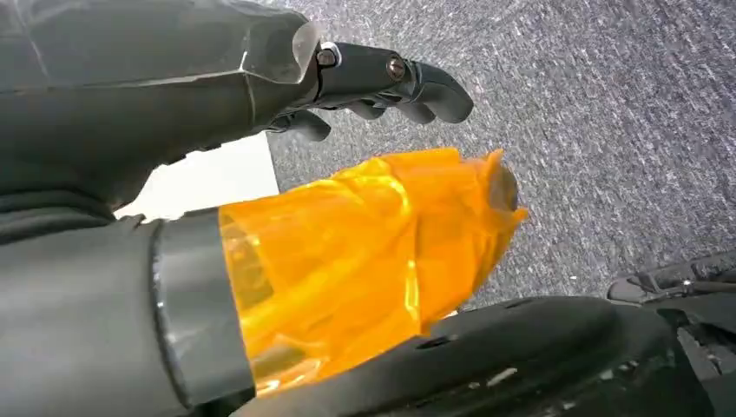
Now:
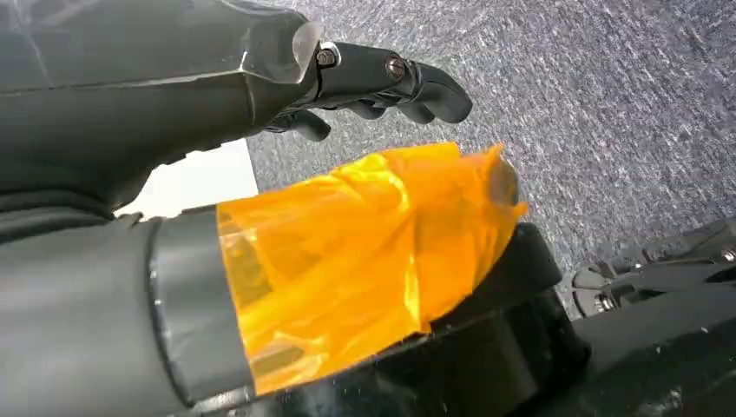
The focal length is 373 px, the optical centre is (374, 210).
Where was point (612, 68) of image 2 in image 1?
[665, 62]
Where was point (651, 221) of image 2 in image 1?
[702, 232]
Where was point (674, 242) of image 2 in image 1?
[728, 258]
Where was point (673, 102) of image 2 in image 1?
[735, 102]
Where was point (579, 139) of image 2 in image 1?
[622, 140]
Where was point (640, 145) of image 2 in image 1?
[694, 149]
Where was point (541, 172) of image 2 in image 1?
[577, 174]
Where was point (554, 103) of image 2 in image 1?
[595, 100]
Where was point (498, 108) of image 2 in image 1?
[533, 103]
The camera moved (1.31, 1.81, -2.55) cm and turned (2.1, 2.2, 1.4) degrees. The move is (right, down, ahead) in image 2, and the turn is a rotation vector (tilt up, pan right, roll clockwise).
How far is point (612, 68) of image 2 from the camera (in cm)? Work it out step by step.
Match in image 1: (665, 62)
Lens distortion: small
With the camera's turn undone = (665, 62) rotated by (-2.1, -2.2, -1.4) degrees = (636, 75)
Shift in x = 636 - 612 = 24 px
Pixels from centre = 636 - 374 = 262 px
Depth = (focal length · move right - pixels from centre · move ahead) / shift = (373 · 1.31 - 262 · (-2.55)) / 24 = (488.63 - (-668.1)) / 24 = 1156.73 / 24 = 48.2 cm
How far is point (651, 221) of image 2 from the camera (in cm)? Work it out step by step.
Match in image 1: (702, 232)
Lens distortion: small
With the camera's turn undone = (702, 232) rotated by (-2.1, -2.2, -1.4) degrees = (679, 237)
Shift in x = 679 - 651 = 28 px
Pixels from centre = 679 - 374 = 305 px
Depth = (focal length · move right - pixels from centre · move ahead) / shift = (373 · 1.31 - 305 · (-2.55)) / 28 = (488.63 - (-777.75)) / 28 = 1266.38 / 28 = 45.2 cm
